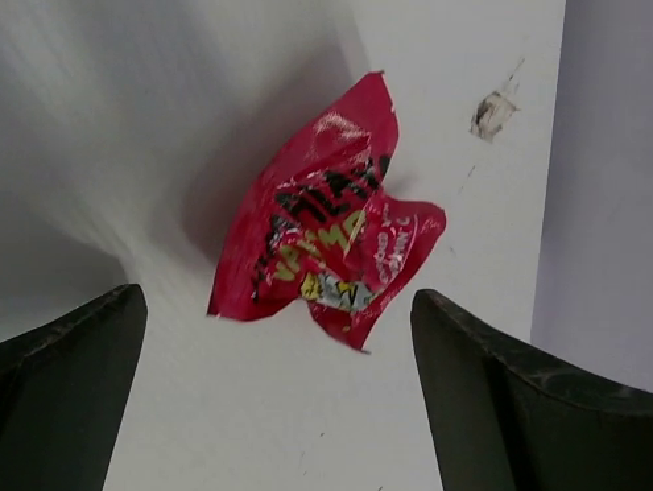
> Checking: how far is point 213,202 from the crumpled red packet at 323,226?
Approximately 1.4in
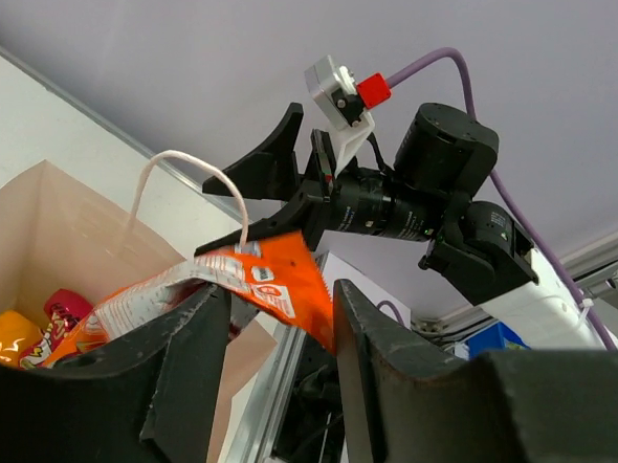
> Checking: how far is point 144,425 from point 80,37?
Approximately 28.7in
